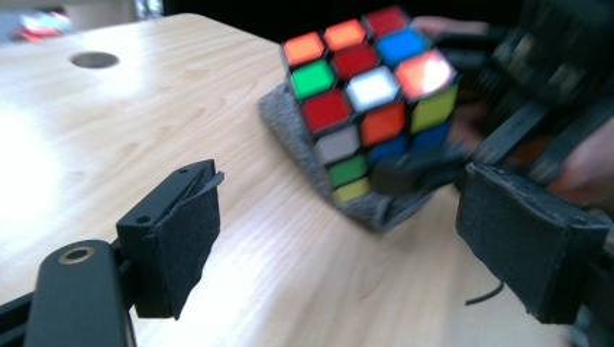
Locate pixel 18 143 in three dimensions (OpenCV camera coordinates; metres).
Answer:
(-0.227, -0.023, 0.245)

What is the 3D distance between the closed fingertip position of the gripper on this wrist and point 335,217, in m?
0.140

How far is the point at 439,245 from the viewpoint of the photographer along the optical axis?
0.247 m

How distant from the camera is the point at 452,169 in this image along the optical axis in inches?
5.91

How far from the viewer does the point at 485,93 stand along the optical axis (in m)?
0.173

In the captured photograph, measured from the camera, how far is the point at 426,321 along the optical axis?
19.5cm

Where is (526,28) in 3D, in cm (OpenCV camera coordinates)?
(11.0, -7.2, 15.5)

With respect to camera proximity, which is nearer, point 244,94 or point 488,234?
point 488,234

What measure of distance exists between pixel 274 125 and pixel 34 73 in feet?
0.855

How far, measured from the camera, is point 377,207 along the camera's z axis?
245mm

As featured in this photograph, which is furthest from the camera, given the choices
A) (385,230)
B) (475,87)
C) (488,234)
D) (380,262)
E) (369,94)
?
(385,230)

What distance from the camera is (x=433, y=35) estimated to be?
0.612ft

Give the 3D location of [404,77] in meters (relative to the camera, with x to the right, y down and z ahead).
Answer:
(0.045, -0.043, 0.141)

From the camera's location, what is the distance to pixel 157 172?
0.250 metres

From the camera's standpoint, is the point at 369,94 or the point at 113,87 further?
the point at 113,87

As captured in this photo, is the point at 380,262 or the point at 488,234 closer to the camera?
the point at 488,234

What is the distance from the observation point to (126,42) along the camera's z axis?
0.423 meters

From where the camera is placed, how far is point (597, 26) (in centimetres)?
12.5

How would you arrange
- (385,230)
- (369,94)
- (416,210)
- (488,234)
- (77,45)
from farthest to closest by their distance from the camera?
(77,45), (416,210), (385,230), (369,94), (488,234)

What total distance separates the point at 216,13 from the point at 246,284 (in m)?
1.307

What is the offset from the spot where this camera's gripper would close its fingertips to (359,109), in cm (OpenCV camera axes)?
(1.3, -3.4, 2.4)

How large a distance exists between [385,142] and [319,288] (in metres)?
0.106

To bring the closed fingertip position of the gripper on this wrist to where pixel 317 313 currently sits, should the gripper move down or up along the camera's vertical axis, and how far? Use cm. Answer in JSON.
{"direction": "down", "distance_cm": 7.7}

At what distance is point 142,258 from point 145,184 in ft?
0.645

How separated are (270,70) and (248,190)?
0.248 m

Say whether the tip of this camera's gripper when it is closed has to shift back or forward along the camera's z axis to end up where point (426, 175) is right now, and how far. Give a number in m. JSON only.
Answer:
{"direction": "forward", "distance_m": 0.033}

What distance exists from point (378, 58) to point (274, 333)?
155 millimetres
